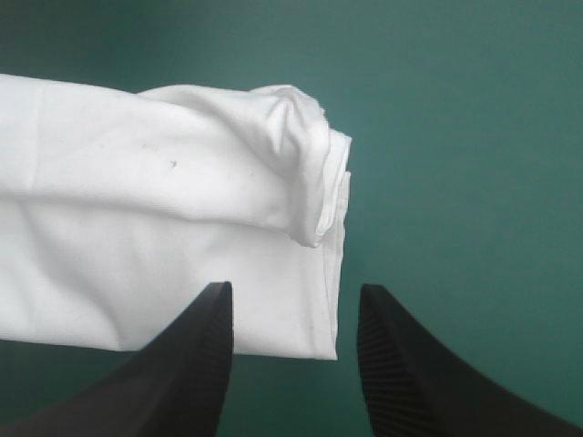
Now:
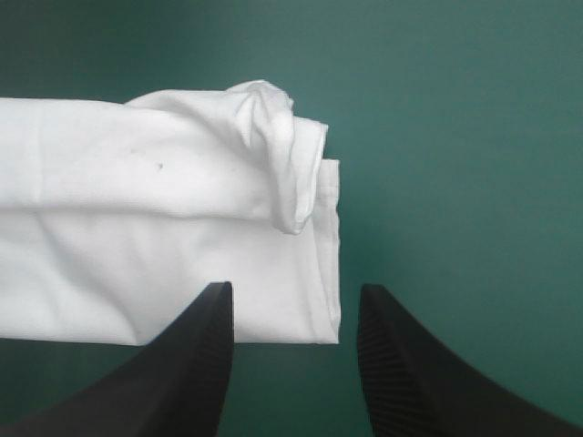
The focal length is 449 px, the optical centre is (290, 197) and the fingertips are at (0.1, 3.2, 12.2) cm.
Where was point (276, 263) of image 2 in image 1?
[282, 274]
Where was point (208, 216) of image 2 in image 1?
[218, 220]
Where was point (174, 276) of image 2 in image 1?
[174, 280]
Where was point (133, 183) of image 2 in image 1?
[142, 179]
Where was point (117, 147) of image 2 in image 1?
[126, 140]
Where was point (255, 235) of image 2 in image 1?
[263, 244]
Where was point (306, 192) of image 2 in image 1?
[327, 204]
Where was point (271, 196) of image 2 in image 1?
[292, 205]
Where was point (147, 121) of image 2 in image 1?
[162, 115]
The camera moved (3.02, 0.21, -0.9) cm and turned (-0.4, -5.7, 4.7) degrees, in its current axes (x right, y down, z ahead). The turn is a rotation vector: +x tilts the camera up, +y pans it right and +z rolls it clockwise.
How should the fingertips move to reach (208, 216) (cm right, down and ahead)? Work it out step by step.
Same point in image 1: (218, 220)
Lens distortion: small
Corrected for the turn = (218, 220) rotated by (0.4, 5.7, -4.7) degrees = (265, 221)
Parallax in x = 265 - 208 = 57 px
Pixels from centre = 265 - 290 = -25 px
Depth = (focal length * move right - pixels from centre * move ahead) / parallax = (449 * 3.02 - (-25) * (-0.9)) / 57 = (1355.98 - 22.5) / 57 = 1333.48 / 57 = 23.4 cm
Right of the camera = (x - centre x) * depth / focal length = (208 - 290) * 23.4 / 449 = -4.3 cm
Down from the camera = (y - centre y) * depth / focal length = (216 - 197) * 23.4 / 449 = 1.0 cm
From the fingertips = (right, down, depth) - fingertips = (-4.3, 1.0, 23.4) - (0.1, 3.2, 12.2) = (-4.4, -2.2, 11.2) cm
Between the fingers? no
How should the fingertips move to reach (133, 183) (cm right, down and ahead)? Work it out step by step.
Same point in image 1: (142, 179)
Lens distortion: small
Corrected for the turn = (142, 179) rotated by (0.4, 5.7, -4.7) degrees = (189, 186)
Parallax in x = 189 - 133 = 56 px
Pixels from centre = 189 - 290 = -101 px
Depth = (focal length * move right - pixels from centre * move ahead) / parallax = (449 * 3.02 - (-101) * (-0.9)) / 56 = (1355.98 - 90.9) / 56 = 1265.08 / 56 = 22.6 cm
Right of the camera = (x - centre x) * depth / focal length = (133 - 290) * 22.6 / 449 = -7.9 cm
Down from the camera = (y - centre y) * depth / focal length = (183 - 197) * 22.6 / 449 = -0.7 cm
From the fingertips = (right, down, depth) - fingertips = (-7.9, -0.7, 22.6) - (0.1, 3.2, 12.2) = (-8.0, -3.9, 10.4) cm
Between the fingers? no
